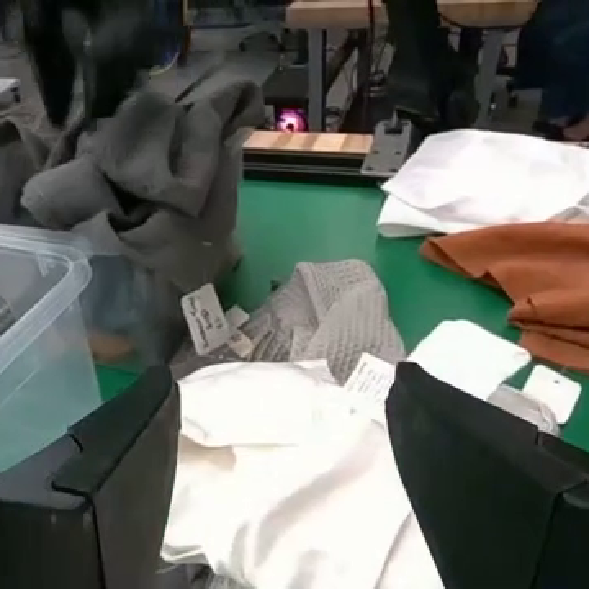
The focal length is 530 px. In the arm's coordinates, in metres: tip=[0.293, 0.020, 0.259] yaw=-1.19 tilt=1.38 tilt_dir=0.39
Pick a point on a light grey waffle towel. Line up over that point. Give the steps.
Light grey waffle towel: at (323, 318)
Going straight down, the gripper lands: below the image
Gap right in the image ≈ 0.056 m
Gap up in the image ≈ 0.305 m
Image right, in the arm's axes = (cos(yaw), sin(yaw)) = (cos(-1.19), sin(-1.19)) = (0.372, -0.928)
Image up, in the arm's axes = (-sin(yaw), cos(yaw)) = (0.928, 0.372)
Move = gap right · image right + gap up · image up = 0.056 · (0.372, -0.928) + 0.305 · (0.928, 0.372) = (0.304, 0.061) m
Target = tip + move = (0.293, 0.020) + (0.304, 0.061) = (0.597, 0.081) m
Distance to move = √(0.304² + 0.061²) = 0.310 m
Lined up before moving (within 0.02 m)? 0.310 ≥ 0.02, so no
